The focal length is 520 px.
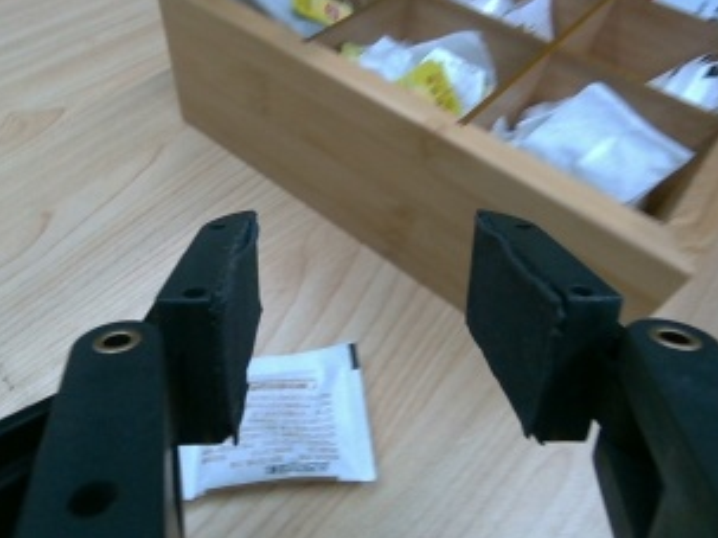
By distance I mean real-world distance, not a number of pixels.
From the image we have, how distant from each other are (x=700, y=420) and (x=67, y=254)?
0.225m

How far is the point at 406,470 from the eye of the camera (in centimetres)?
17.6

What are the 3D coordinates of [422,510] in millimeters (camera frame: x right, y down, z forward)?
(21, 79, 169)

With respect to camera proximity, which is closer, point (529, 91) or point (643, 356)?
point (643, 356)

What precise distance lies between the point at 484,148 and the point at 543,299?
0.311ft

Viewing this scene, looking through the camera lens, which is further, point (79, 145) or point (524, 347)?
point (79, 145)

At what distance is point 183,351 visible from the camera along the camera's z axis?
78 millimetres

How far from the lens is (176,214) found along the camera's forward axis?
0.232 m

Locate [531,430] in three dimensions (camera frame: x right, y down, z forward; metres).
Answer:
(0.028, 0.026, 0.086)

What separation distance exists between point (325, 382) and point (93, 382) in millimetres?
127

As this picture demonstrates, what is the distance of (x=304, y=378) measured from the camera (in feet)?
0.615

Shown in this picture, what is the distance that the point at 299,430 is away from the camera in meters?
0.173

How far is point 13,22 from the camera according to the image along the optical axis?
31.3 centimetres

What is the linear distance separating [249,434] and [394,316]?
0.245ft

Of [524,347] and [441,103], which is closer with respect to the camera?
[524,347]

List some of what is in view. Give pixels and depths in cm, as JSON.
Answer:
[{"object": "sachet", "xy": [287, 423], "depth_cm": 17.4}, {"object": "box", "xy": [387, 159], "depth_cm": 19.0}, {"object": "desk", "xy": [8, 159], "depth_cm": 24.2}]

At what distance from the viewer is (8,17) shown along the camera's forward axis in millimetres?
314

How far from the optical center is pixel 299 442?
170 millimetres
